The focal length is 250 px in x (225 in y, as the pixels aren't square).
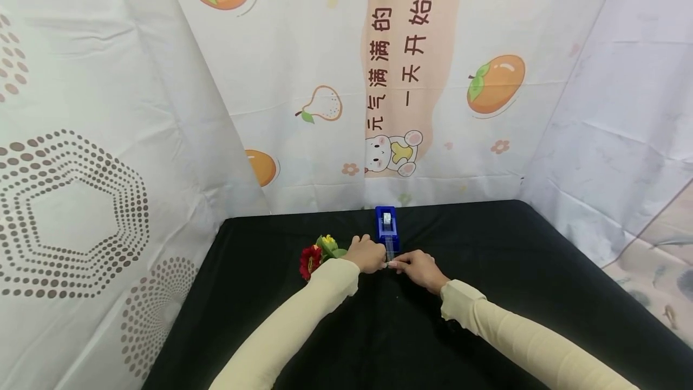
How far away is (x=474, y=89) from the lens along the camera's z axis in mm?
624

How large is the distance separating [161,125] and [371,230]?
2.099 ft

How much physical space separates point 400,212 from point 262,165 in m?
0.493

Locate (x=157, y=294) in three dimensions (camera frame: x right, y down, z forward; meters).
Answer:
(-0.378, 0.228, 0.516)

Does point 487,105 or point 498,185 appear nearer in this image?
point 487,105

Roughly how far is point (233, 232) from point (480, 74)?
83.5 cm

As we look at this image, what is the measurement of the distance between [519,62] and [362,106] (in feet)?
1.257

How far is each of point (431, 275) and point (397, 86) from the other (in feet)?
1.590

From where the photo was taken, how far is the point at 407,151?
721 millimetres

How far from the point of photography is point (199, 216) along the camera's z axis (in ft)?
2.238

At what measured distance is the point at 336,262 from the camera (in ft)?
1.537

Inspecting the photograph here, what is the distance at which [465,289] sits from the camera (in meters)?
0.441

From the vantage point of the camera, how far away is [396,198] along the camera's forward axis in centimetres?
85.0

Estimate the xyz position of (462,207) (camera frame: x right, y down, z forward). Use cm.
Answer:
(42.4, 5.1, 88.5)

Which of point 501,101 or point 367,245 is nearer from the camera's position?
point 367,245

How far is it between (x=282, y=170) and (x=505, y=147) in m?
0.656

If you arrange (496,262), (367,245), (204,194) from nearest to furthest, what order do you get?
(367,245) → (496,262) → (204,194)

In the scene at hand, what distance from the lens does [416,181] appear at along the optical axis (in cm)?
79.5

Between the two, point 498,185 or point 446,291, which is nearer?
point 446,291

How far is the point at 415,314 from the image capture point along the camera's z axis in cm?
55.4

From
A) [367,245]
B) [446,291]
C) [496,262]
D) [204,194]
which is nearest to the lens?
[446,291]

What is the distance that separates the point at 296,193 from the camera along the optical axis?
0.821 meters

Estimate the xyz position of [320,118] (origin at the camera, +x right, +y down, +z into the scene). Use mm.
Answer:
(-55, -218, 653)
